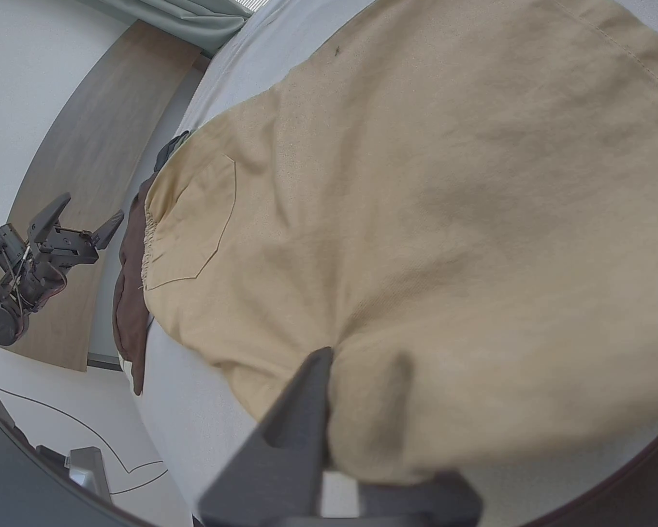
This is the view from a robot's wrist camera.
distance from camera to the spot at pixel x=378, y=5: 119 millimetres
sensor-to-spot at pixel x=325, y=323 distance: 130 millimetres
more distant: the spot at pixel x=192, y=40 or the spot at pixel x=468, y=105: the spot at pixel x=192, y=40
